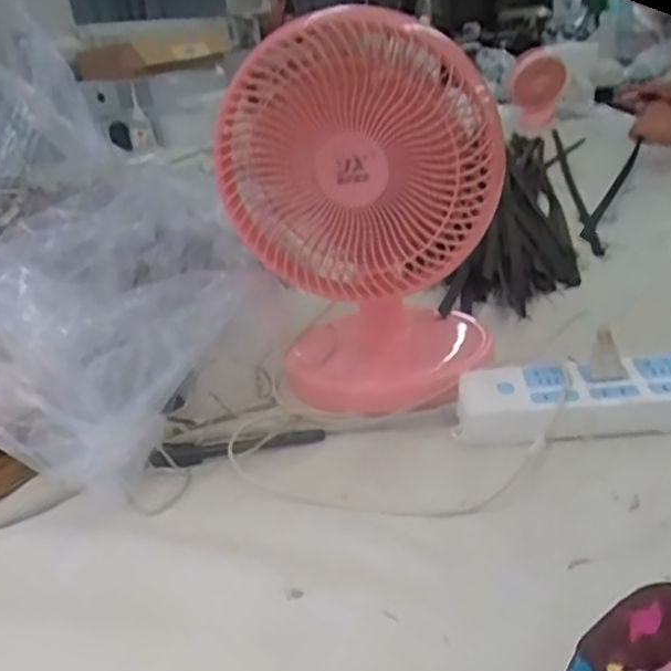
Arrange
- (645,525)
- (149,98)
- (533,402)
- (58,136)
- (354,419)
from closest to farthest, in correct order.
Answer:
(645,525), (533,402), (354,419), (58,136), (149,98)

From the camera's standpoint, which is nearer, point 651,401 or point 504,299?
point 651,401

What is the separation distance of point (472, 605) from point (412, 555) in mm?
54

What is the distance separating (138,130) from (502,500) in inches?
76.85

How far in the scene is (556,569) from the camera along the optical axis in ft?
1.33

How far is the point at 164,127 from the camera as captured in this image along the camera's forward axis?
2349 mm

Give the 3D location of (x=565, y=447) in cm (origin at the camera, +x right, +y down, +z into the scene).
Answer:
(16.3, 7.9, 51.2)

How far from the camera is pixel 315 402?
623 mm

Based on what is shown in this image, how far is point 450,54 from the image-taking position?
19.32 inches

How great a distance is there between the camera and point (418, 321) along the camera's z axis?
69.9 centimetres

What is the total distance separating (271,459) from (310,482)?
46 mm

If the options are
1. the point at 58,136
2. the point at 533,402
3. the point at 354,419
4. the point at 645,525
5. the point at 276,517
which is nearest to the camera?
the point at 645,525

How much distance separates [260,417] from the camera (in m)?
0.60

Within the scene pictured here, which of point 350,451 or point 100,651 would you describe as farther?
point 350,451

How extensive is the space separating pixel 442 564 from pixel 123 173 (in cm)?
60.7

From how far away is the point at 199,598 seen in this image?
41.4cm

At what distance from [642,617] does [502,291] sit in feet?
1.91

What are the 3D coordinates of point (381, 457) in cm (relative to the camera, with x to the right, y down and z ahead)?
(3.4, 9.0, 53.4)

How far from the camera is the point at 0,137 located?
81.9cm

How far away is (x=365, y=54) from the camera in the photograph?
1.647 feet

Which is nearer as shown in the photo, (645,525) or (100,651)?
(100,651)

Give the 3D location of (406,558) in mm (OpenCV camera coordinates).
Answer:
(42, 134, 433)

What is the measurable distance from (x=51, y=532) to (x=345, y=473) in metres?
0.20
